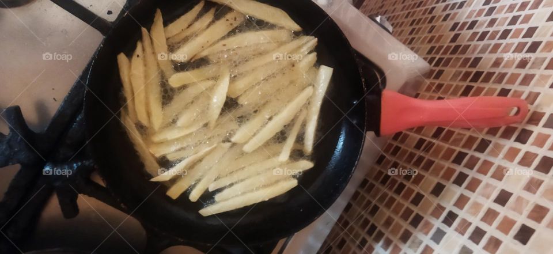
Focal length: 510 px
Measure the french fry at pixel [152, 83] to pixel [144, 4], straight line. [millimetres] About 70 millimeters.
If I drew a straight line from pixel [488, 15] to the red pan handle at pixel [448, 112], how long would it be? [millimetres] About 132 millimeters.
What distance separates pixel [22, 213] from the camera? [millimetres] About 471 millimeters.
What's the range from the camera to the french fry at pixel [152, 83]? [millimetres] About 466 millimeters.
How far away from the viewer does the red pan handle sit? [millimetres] About 438 millimeters.
